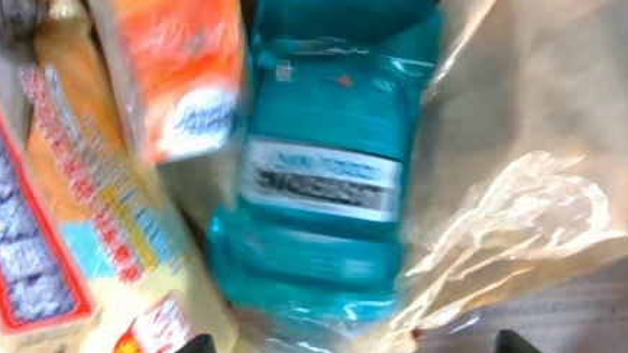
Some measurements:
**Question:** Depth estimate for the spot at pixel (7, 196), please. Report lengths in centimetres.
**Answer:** Approximately 17.5 centimetres

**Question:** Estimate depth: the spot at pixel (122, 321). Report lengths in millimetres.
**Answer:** Approximately 188 millimetres

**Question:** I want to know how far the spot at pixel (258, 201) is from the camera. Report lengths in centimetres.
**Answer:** Approximately 18.1 centimetres

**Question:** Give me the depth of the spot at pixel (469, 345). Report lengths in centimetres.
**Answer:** Approximately 26.7 centimetres

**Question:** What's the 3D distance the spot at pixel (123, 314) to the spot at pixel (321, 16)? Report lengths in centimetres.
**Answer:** Approximately 14.1 centimetres

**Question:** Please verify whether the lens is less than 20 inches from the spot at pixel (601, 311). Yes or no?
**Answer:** Yes

